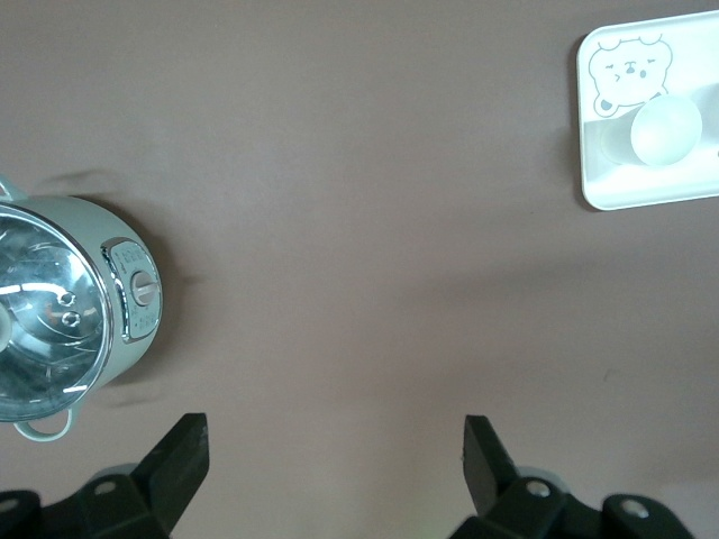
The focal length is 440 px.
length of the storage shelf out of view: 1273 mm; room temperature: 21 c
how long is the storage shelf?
the storage shelf is 1273 mm long.
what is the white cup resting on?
the cup is on the white tray with the bear drawing.
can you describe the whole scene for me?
a plain greyish-beige surface is seen from above, with a pale electric pot with a clear lid partly in view on the left and a white tray at the upper right. the tray has a simple bear face drawn on it and a white cup standing on it. two black gripper fingers poke in from the bottom edge.
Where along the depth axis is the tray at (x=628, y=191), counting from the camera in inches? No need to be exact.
The distance from the camera to the tray at (x=628, y=191) is 22in.
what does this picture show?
it's a top-down view of a robot gripper over a plain surface with a pale electric pot and a white tray holding a cup.
